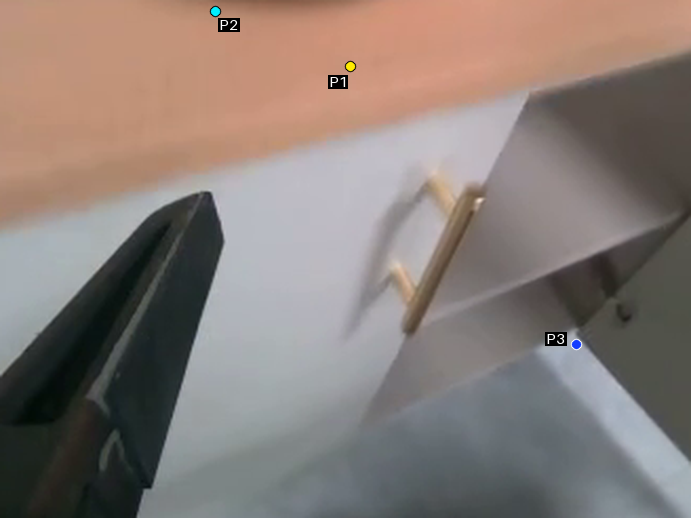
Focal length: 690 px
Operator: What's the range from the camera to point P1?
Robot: Approx. 19.3 cm.
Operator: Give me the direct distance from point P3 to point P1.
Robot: Approx. 94.9 cm.
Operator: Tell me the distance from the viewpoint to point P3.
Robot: Approx. 104.9 cm.
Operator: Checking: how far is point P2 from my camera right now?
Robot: Approx. 19.6 cm.
